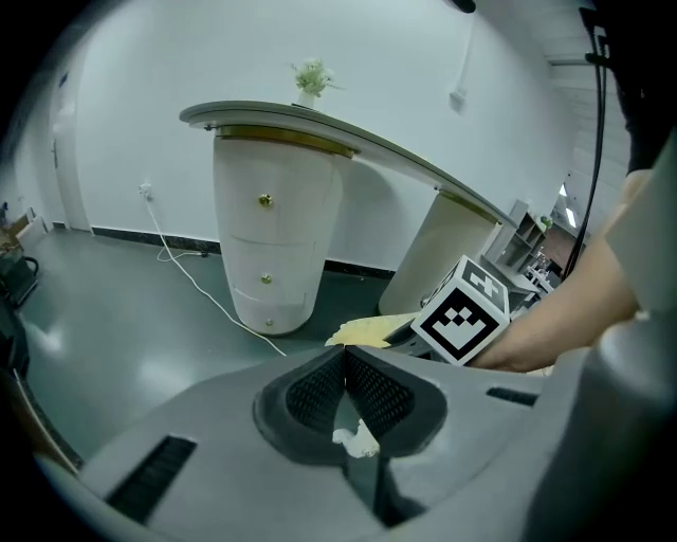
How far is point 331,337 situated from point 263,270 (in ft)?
1.615

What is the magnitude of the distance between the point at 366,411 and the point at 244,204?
0.384 metres

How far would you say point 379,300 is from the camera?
0.956m

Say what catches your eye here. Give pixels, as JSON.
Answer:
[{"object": "small white scrap", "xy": [354, 438]}]

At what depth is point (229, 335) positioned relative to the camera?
588mm

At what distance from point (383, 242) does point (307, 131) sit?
88.5 centimetres

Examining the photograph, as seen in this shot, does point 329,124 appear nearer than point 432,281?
Yes

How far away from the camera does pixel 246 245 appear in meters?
0.364

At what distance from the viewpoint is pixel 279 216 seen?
33.1cm

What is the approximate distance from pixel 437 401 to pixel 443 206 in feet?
2.213

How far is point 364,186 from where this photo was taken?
805 millimetres

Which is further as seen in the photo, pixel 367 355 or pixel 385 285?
pixel 385 285

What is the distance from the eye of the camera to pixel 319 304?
0.873 meters

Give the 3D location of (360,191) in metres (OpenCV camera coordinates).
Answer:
(0.106, -0.424, 0.818)

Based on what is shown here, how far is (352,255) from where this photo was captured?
107.1 centimetres

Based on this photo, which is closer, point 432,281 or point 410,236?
point 432,281

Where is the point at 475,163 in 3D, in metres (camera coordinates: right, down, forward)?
(0.867, -0.677, 0.731)

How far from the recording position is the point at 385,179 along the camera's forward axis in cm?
78.6
